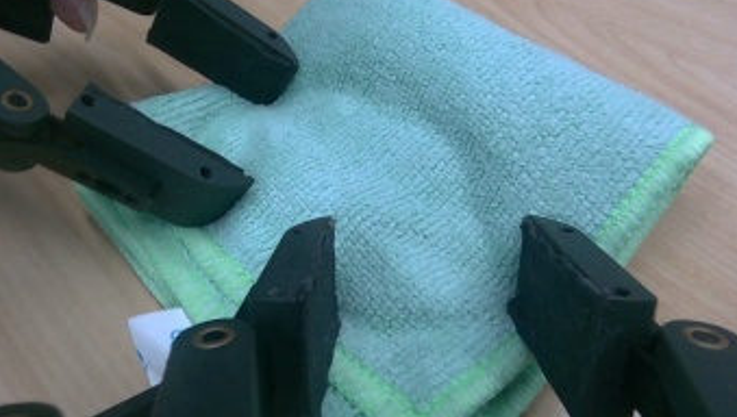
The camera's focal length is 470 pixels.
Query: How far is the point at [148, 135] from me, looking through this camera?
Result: The point at [148, 135] sits about 10.7 cm away.
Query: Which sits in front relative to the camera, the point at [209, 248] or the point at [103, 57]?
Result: The nearer one is the point at [209, 248].
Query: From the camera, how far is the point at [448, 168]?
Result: Roughly 10.5 cm.
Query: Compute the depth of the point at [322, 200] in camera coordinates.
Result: Roughly 10.5 cm.
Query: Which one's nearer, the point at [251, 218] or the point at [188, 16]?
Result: Going with the point at [251, 218].
